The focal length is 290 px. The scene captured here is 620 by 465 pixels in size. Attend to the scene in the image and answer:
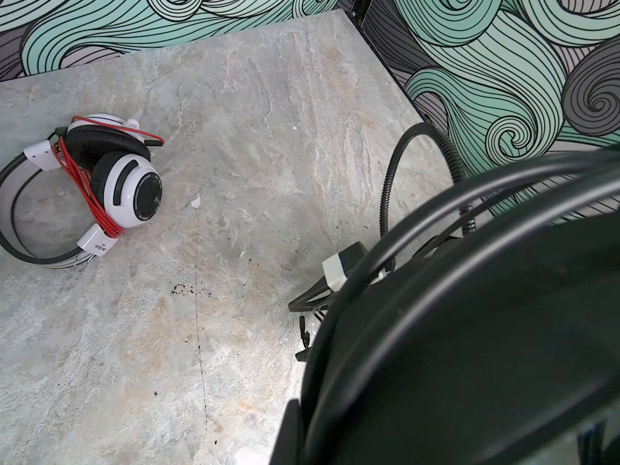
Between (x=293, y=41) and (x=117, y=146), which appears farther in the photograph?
(x=293, y=41)

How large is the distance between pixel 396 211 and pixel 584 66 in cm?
38.5

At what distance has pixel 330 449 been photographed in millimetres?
60

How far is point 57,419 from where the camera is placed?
350 millimetres

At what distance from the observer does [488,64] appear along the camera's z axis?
2.101ft

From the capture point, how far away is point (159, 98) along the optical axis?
1.792ft

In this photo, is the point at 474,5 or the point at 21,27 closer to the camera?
the point at 21,27

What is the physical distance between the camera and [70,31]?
50.4 centimetres

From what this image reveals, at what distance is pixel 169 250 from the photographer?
45.7 cm

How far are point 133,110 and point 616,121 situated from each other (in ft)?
2.749

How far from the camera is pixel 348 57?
0.729m

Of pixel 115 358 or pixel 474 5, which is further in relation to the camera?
pixel 474 5

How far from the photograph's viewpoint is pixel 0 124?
45.5cm

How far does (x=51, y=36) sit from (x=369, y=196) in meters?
0.602

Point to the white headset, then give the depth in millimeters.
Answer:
(120, 180), 380 millimeters

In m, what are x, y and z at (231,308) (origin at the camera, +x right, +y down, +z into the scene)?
(-0.123, 0.112, 0.452)

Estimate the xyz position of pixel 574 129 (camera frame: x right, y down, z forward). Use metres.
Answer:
(0.499, -0.181, 0.570)

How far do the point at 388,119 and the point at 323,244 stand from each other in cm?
34.6
